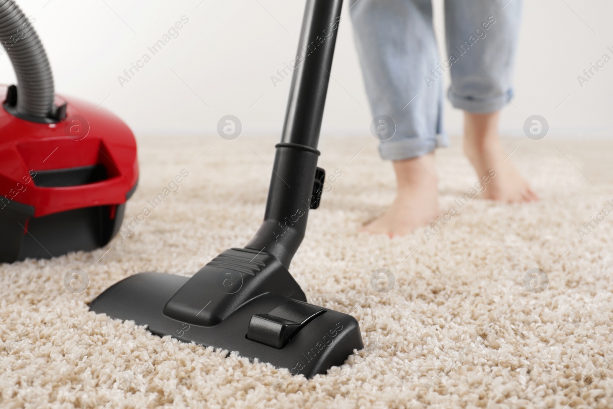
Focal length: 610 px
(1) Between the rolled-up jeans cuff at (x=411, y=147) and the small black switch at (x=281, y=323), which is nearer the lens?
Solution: The small black switch is closer.
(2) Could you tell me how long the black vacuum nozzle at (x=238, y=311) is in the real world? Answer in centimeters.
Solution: It measures roughly 25.4cm.
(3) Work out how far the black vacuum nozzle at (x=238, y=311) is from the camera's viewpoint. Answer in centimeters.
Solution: 60.6cm or so.
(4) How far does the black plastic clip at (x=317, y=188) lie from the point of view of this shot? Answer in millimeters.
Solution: That's 694mm.
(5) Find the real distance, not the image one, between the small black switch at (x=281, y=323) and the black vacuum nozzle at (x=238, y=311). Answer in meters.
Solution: Close to 0.055m.
